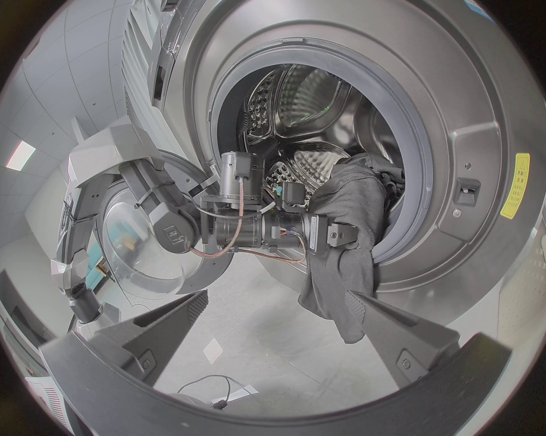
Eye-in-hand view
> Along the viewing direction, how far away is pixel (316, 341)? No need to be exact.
37 cm
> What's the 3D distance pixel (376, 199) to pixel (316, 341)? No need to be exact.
46 cm
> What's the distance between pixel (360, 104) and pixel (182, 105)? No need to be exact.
37 cm
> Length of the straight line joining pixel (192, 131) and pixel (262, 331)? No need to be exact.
65 cm
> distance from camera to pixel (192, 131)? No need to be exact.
25 cm
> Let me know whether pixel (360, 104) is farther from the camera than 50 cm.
No
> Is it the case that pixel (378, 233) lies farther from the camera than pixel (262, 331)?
No
